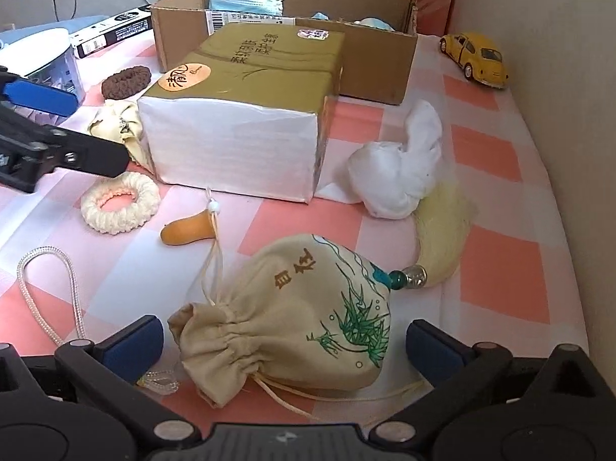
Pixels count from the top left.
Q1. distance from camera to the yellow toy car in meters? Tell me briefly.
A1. Close to 0.329 m.

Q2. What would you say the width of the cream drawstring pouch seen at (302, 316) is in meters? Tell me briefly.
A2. 0.051 m

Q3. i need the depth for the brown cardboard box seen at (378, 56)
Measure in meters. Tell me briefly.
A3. Around 0.258 m.

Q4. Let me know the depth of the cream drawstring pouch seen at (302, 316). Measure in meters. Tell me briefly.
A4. Looks like 0.123 m.

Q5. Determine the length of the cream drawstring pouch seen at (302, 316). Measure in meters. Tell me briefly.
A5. close to 0.075 m

